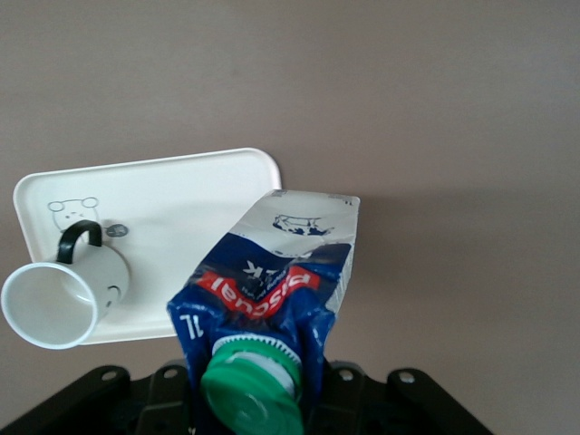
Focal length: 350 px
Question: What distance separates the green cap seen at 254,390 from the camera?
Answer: around 3.6 inches

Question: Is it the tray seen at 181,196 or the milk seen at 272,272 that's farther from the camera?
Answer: the tray

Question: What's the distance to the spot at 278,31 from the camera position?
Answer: around 14.5 inches

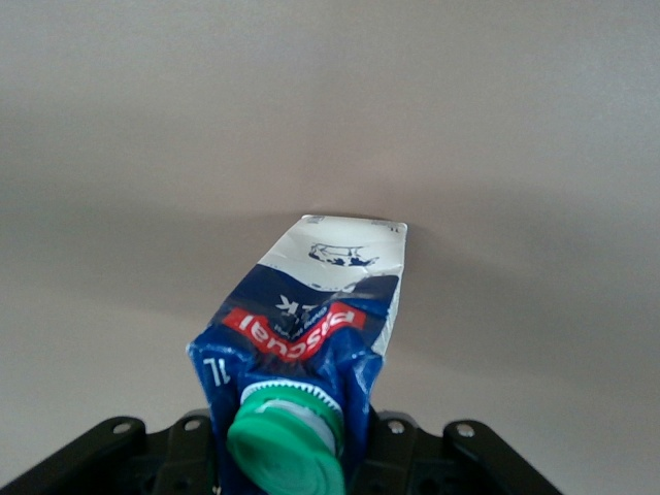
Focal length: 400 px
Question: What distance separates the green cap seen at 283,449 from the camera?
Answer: around 3.7 inches

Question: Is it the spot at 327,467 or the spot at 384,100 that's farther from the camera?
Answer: the spot at 384,100

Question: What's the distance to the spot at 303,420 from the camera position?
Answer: around 3.7 inches

